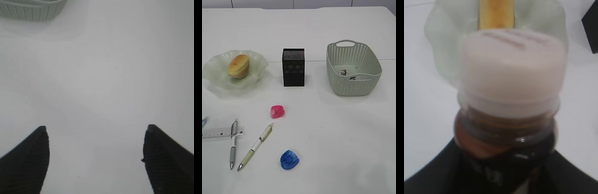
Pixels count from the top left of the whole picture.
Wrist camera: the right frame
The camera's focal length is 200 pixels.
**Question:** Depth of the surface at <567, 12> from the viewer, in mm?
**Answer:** about 375 mm

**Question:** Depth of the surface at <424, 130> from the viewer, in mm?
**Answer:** about 310 mm

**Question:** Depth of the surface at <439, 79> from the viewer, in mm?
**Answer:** about 331 mm

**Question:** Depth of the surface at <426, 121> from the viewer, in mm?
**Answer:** about 314 mm

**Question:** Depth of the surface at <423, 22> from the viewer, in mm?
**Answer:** about 351 mm

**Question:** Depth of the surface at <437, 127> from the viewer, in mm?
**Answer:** about 313 mm

